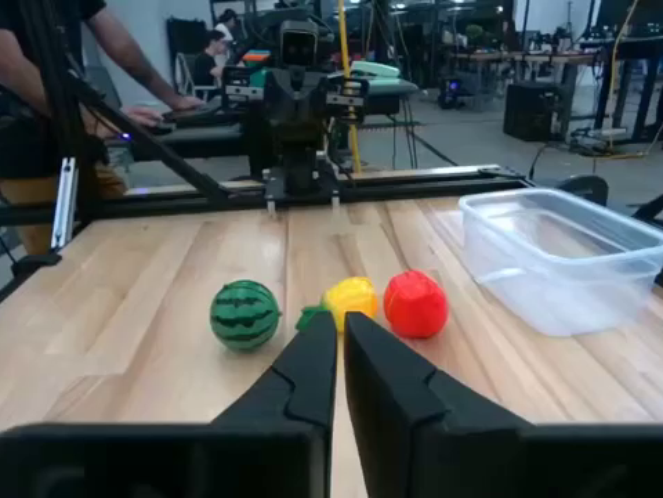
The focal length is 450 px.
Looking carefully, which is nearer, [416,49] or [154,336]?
[154,336]

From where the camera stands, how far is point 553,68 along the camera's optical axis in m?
4.97

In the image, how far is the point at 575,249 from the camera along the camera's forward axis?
49.8 cm

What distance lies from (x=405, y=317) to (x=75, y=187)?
1.931ft

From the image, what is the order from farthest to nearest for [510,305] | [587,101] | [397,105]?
[587,101], [397,105], [510,305]

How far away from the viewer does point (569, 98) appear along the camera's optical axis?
472.4cm

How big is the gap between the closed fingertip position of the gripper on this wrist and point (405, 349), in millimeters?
28

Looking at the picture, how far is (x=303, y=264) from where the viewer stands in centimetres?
56.3

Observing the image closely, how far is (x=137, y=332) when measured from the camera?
0.44 metres

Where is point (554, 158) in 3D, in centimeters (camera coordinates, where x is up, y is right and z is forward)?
(89.6, 220.4, 455.5)

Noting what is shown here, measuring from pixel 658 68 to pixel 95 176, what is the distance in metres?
5.41

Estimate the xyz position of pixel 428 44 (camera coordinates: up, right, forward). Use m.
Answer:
(2.403, 1.141, 5.343)

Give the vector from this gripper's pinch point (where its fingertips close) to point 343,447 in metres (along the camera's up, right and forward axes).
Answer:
(-0.120, 0.005, 0.202)

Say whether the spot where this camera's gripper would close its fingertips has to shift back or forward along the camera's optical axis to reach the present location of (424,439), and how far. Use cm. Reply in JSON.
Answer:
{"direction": "back", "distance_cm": 5.4}

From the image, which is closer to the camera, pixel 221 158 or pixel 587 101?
pixel 221 158

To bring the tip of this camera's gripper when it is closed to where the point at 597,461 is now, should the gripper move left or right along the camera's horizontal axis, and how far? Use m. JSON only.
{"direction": "right", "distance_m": 0.018}

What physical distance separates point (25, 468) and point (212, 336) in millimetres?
411

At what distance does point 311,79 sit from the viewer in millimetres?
549

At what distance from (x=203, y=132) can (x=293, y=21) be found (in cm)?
63.8

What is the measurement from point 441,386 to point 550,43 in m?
5.79

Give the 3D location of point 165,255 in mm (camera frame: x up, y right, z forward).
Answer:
(-9, -231, 604)

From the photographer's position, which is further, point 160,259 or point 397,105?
point 397,105

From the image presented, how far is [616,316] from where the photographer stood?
0.42 m

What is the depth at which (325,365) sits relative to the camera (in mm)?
75

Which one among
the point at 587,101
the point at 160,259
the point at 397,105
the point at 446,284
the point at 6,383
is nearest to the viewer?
the point at 6,383

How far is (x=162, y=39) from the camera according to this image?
4694 mm

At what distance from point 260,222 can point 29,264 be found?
1.087 ft
